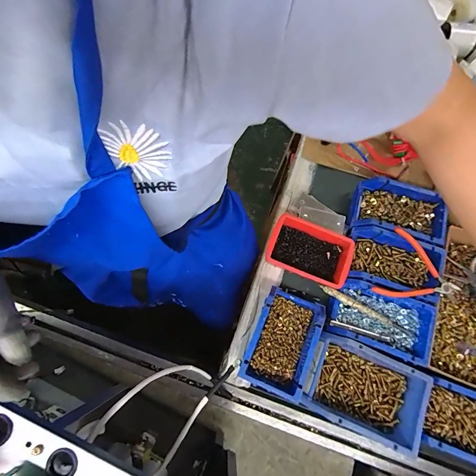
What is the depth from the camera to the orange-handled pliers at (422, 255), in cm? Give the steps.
Edge pixels: (371, 289), (460, 289)
Physical size parallel to the image plane ≈ 15.4 cm
Size in pixels = 460 - 371 = 89 px
Focal length ≈ 300 px
Depth = focal length · physical size / size in pixels = 300 · 15.4 / 89 = 51.9 cm
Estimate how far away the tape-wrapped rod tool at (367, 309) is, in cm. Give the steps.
Edge pixels: (320, 286), (414, 336)
Physical size parallel to the image plane ≈ 18.8 cm
Size in pixels = √((414 - 320)² + (336 - 286)²) = 106 px
Depth = focal length · physical size / size in pixels = 300 · 18.8 / 106 = 53.2 cm
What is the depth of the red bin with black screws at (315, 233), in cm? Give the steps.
Edge pixels: (269, 235), (350, 267)
Physical size parallel to the image plane ≈ 16.4 cm
Size in pixels = √((350 - 269)² + (267 - 235)²) = 87 px
Depth = focal length · physical size / size in pixels = 300 · 16.4 / 87 = 56.6 cm
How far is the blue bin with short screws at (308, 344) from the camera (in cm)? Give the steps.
Edge pixels: (301, 298), (264, 391)
Physical size parallel to the image plane ≈ 17.1 cm
Size in pixels = √((301 - 264)² + (391 - 298)²) = 100 px
Depth = focal length · physical size / size in pixels = 300 · 17.1 / 100 = 51.3 cm
